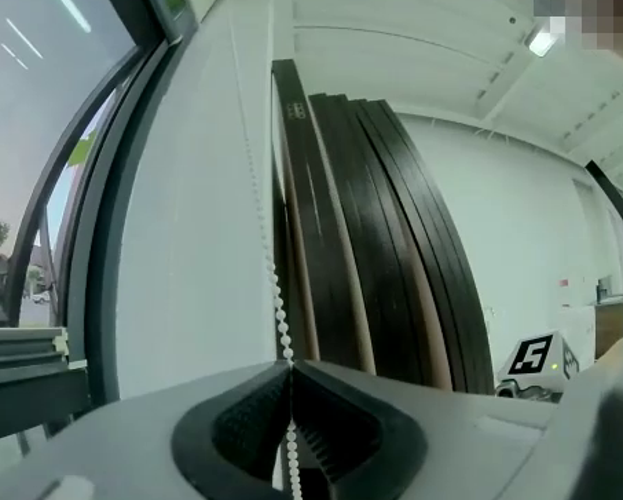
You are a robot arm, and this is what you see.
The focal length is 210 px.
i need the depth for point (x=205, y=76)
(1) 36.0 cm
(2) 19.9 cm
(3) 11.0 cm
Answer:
1
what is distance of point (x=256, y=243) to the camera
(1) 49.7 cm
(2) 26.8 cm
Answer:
2
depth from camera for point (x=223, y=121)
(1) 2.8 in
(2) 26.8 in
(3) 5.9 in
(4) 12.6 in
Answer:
4
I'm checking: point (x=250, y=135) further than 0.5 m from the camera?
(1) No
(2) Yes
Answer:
1
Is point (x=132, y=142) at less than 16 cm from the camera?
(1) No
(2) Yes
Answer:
1
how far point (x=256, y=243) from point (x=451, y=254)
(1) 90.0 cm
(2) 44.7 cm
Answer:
2
